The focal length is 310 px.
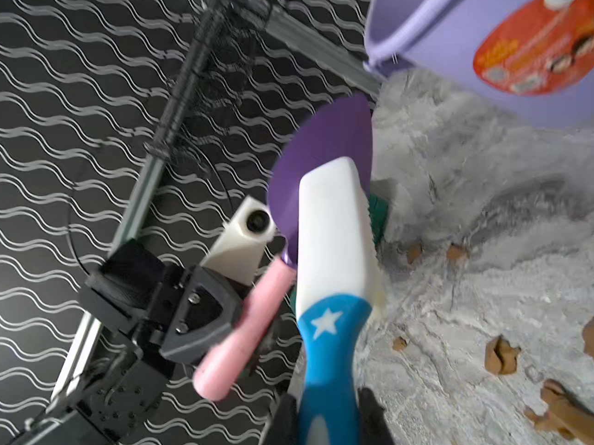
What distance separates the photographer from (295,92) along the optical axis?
73.8 centimetres

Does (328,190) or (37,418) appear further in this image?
(37,418)

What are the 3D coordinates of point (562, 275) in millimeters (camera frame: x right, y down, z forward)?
(204, 38, 216)

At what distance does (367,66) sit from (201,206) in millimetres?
486

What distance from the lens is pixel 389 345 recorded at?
0.380 metres

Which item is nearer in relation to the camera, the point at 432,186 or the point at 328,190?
the point at 328,190

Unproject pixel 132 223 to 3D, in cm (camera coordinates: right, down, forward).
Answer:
(-30.3, 0.4, 60.9)

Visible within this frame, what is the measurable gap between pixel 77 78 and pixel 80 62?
0.097 ft

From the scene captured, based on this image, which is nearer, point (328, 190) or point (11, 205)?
point (328, 190)

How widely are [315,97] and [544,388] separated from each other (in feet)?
2.258

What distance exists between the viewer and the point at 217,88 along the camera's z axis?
26.91 inches

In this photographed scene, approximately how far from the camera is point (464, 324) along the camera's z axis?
284mm

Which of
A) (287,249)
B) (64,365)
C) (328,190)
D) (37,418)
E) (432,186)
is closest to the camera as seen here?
(328,190)

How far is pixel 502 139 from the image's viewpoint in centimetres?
31.7

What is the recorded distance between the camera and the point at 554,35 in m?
0.183

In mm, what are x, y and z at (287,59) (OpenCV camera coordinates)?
(-18, -353, 736)

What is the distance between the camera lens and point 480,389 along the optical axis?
0.247 meters

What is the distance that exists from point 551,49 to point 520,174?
4.79 inches

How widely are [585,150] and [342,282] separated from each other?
0.849ft

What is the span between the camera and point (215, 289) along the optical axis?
22.4cm

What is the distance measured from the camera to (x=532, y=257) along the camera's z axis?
243 mm

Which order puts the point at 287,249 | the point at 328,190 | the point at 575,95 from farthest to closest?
the point at 575,95
the point at 287,249
the point at 328,190

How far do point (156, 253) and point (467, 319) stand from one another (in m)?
0.572
